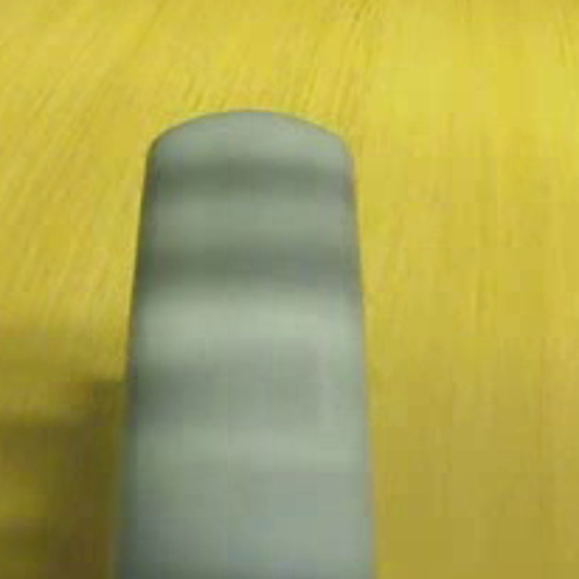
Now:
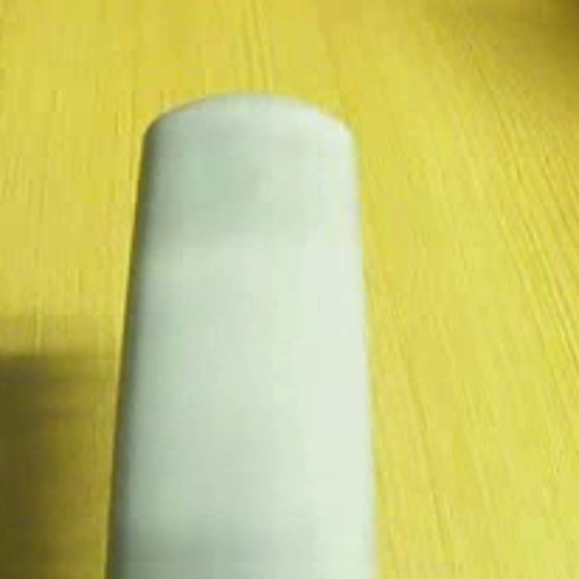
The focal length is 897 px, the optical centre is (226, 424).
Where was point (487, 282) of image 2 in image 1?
out of view
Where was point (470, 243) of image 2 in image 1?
out of view
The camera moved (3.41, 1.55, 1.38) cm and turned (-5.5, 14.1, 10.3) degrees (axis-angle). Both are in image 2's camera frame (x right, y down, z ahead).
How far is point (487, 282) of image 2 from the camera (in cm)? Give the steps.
In image 1: out of view, so can't triangulate
Depth by eye ≈ 33.4 cm
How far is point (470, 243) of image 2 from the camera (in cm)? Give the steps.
In image 1: out of view, so can't triangulate
Depth by eye ≈ 34.3 cm
